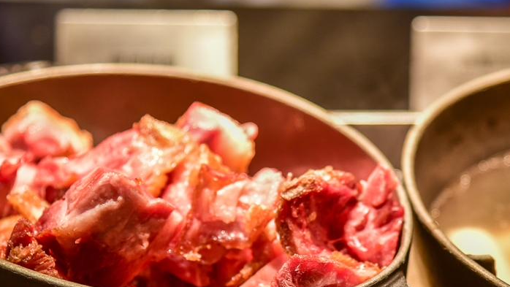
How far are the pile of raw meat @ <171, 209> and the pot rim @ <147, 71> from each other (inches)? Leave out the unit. 5
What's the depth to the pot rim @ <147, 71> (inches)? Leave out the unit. 25
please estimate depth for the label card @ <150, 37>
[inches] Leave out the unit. 31
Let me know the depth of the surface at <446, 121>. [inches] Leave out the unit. 25
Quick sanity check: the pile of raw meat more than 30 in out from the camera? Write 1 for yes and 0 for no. 0
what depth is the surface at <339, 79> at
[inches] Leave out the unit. 34
